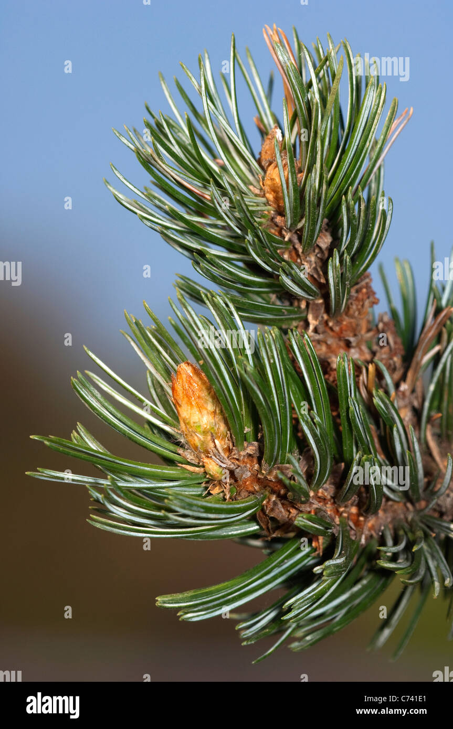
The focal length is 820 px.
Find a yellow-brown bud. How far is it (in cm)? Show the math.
Position in the image: (199, 414)
Endpoints: (183, 363), (219, 478)
Apparent span = √((219 − 183)² + (478 − 363)²) = 121 px
Physical span ≈ 1.1 cm
Depth = focal length × physical span / apparent span = 820 × 1.1 / 121 = 7.5 cm
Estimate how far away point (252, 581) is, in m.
0.074
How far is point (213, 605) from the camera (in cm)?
7.4
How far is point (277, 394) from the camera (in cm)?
7.1
